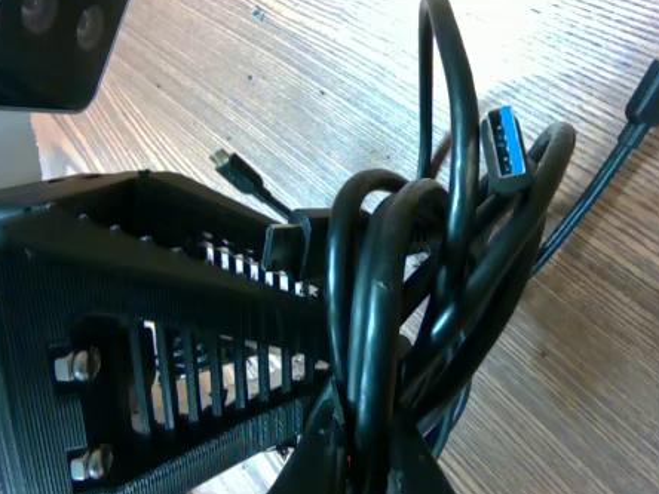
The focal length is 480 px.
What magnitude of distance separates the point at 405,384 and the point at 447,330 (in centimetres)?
1.4

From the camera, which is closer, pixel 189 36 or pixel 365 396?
pixel 365 396

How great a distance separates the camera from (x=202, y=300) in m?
0.09

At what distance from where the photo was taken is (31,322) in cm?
8.4

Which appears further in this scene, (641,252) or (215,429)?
(641,252)

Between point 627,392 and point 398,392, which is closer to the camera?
point 398,392

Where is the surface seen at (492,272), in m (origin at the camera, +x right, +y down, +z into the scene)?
(0.033, 0.005, 0.096)

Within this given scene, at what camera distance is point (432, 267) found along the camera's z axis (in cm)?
10.0

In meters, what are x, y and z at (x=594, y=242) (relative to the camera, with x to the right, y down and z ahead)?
(0.103, -0.002, 0.178)

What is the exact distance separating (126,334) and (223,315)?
0.066 ft

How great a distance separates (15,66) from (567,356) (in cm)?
19.8

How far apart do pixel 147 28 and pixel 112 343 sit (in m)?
0.37

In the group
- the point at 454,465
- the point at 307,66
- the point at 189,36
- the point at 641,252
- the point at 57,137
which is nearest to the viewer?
the point at 641,252

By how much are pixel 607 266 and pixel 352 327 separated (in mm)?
138

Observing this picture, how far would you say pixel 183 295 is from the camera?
0.09 m

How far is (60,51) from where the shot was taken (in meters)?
0.11

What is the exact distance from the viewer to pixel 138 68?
0.41 metres

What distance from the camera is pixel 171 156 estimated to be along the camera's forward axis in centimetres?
38.0

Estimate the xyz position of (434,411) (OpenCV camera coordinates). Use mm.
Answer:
(22, 35, 100)

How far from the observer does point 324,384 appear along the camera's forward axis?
0.10 m

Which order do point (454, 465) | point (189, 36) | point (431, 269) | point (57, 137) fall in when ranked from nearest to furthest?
point (431, 269), point (454, 465), point (189, 36), point (57, 137)

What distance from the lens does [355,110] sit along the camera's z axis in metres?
0.25

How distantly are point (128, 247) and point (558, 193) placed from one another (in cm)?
16.0
